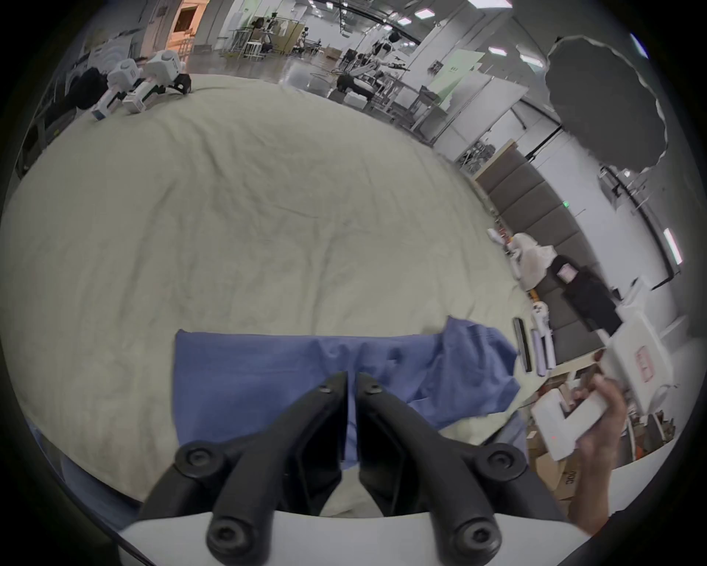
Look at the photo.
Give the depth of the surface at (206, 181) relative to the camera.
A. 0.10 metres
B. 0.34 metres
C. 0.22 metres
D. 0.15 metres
C
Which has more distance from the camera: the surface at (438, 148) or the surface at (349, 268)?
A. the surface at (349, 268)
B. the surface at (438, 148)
B
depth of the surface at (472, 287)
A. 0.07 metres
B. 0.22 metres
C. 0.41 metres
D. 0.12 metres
C
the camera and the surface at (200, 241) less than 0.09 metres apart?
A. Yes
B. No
B
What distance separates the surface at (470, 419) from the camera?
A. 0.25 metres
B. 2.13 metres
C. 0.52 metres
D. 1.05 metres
A
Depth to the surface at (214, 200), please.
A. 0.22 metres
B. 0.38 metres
A
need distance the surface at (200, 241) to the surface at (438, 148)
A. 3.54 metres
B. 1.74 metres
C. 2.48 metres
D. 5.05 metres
A
